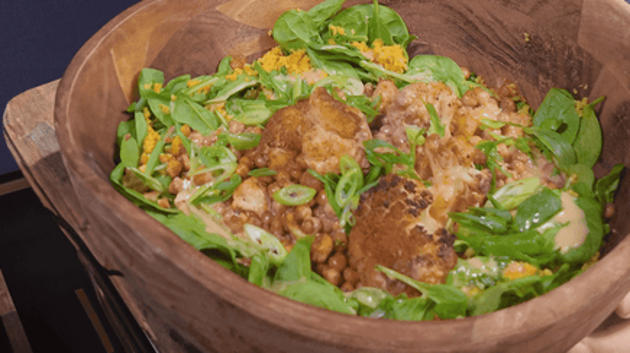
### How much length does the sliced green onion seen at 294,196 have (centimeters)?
2.5 centimetres

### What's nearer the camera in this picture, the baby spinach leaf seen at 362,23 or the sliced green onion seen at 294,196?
the sliced green onion

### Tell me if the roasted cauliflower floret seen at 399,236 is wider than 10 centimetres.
no

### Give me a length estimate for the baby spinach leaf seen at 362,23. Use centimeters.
6.6 centimetres

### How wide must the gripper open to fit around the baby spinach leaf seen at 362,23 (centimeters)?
3.1 centimetres

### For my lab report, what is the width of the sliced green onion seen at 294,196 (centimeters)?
1.2 centimetres

